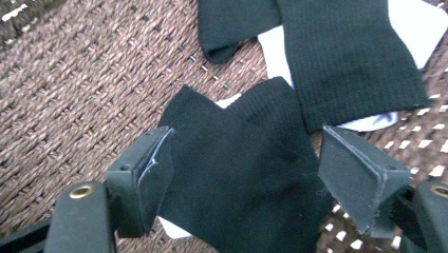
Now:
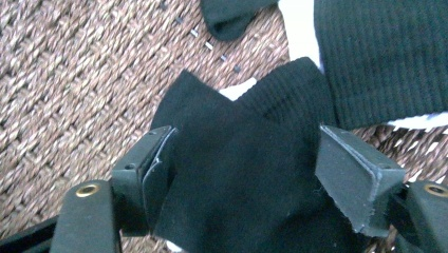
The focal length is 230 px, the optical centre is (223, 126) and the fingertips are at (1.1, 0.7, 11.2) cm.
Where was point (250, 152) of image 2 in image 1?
[235, 148]
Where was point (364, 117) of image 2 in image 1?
[324, 121]
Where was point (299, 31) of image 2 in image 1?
[275, 57]
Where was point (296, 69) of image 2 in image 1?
[272, 85]
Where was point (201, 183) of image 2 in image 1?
[196, 175]
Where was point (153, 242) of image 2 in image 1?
[153, 234]
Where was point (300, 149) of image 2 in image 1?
[276, 147]
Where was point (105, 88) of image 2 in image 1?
[120, 99]
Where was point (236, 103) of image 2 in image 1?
[224, 110]
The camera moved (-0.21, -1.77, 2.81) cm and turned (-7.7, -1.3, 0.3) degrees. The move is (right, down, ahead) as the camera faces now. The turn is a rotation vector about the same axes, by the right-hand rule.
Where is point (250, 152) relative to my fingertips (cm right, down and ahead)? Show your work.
In image 1: (235, 148)
Lens distortion: small
With the camera's turn undone = (235, 148) rotated by (7.7, 1.3, -0.3) degrees = (240, 117)
Disparity in y = 117 − 152 = -35 px
Pixels from centre = 117 − 126 = -9 px
Depth = (focal length × move down − pixels from centre × move ahead) / disparity = (230 × (-1.77) − (-9) × 2.81) / (-35) = (-407.1 − (-25.29)) / (-35) = -381.81 / (-35) = 10.9 cm
Right of the camera = (x − centre x) × depth / focal length = (250 − 223) × 10.9 / 230 = 1.3 cm
Down from the camera = (y − centre y) × depth / focal length = (152 − 126) × 10.9 / 230 = 1.2 cm
Offset = (right, down, depth) − fingertips = (1.3, 1.2, 10.9) − (1.1, 0.7, 11.2) = (0.2, 0.5, -0.3) cm
Between the fingers? yes
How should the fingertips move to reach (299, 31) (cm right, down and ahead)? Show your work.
In image 1: (275, 57)
Lens distortion: small
With the camera's turn undone = (275, 57) rotated by (7.7, 1.3, -0.3) degrees = (283, 21)
Disparity in x = 283 − 299 = -16 px
Pixels from centre = 283 − 223 = 60 px
Depth = (focal length × move right − pixels from centre × move ahead) / disparity = (230 × (-0.21) − 60 × 2.81) / (-16) = (-48.3 − 168.6) / (-16) = -216.9 / (-16) = 13.6 cm
Right of the camera = (x − centre x) × depth / focal length = (299 − 223) × 13.6 / 230 = 4.5 cm
Down from the camera = (y − centre y) × depth / focal length = (31 − 126) × 13.6 / 230 = -5.6 cm
Offset = (right, down, depth) − fingertips = (4.5, -5.6, 13.6) − (1.1, 0.7, 11.2) = (3.4, -6.3, 2.4) cm
Between the fingers? no
